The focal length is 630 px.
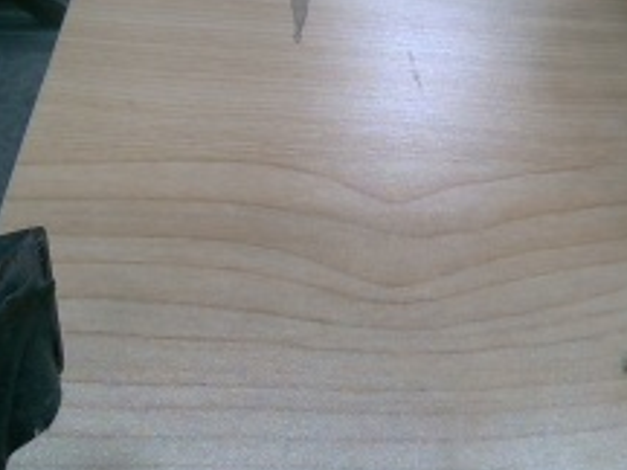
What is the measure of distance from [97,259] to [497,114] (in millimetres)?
121

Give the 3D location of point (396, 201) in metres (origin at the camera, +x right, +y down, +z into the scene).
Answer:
(0.021, -0.008, 0.161)

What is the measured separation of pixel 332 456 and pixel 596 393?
5.9cm

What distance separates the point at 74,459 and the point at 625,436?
0.354 ft

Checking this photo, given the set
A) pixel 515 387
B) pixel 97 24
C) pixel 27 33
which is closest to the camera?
pixel 515 387

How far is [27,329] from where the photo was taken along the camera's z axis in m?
0.078

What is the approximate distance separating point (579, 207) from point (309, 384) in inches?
3.57

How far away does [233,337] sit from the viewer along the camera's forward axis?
13.2 cm

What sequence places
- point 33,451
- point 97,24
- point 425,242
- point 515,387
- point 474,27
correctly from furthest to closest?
point 474,27, point 97,24, point 425,242, point 515,387, point 33,451

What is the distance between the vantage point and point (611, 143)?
0.187 m

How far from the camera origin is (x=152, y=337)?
129 millimetres

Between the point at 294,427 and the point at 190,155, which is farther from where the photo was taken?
the point at 190,155

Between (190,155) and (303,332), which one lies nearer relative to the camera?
(303,332)

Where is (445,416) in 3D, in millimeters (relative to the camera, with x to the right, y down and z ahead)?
(27, 36, 127)

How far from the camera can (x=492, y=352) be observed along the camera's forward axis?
0.450 feet

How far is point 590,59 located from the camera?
213 millimetres

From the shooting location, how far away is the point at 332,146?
6.74 inches

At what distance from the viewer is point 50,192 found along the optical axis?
15.0 centimetres

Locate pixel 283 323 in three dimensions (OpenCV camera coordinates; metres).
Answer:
(-0.007, 0.019, 0.135)

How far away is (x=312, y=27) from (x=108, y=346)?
12.6cm

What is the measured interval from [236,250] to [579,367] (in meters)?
0.080

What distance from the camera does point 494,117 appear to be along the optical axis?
18.8cm

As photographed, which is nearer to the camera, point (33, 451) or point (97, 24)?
point (33, 451)
